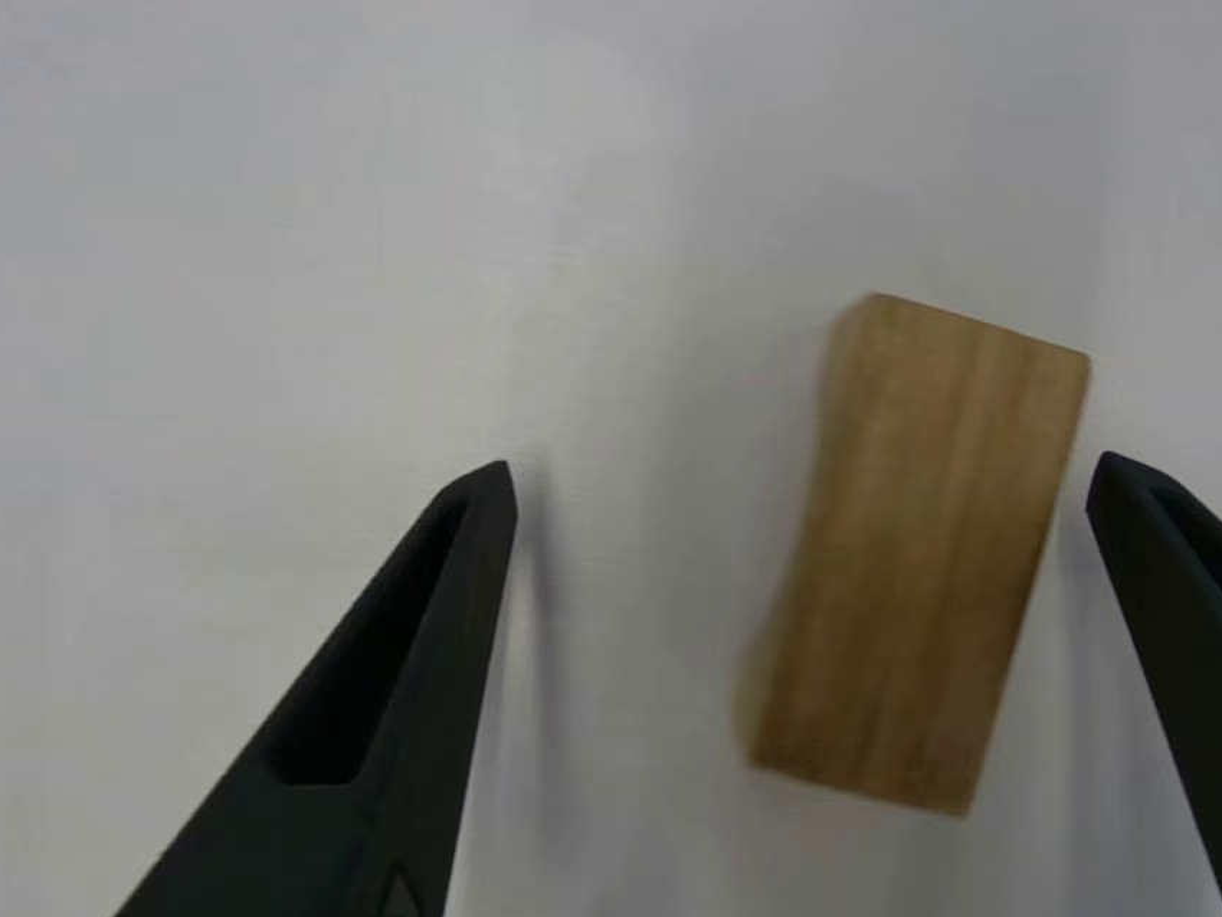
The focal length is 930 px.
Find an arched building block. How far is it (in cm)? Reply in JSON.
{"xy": [919, 554], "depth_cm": 11.3}
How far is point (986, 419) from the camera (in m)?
0.112
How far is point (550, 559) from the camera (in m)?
0.130
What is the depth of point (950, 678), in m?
0.115
